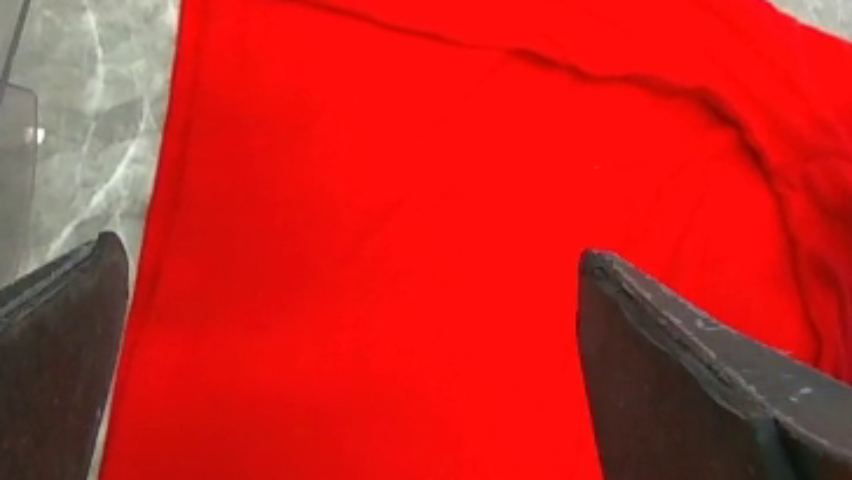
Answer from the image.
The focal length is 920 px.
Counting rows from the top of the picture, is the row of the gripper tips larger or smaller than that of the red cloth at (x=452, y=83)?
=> larger
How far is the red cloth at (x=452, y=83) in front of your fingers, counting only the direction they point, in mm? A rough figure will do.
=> 210mm
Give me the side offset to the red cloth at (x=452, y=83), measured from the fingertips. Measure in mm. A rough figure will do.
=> 34mm to the right
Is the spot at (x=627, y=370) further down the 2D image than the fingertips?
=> yes
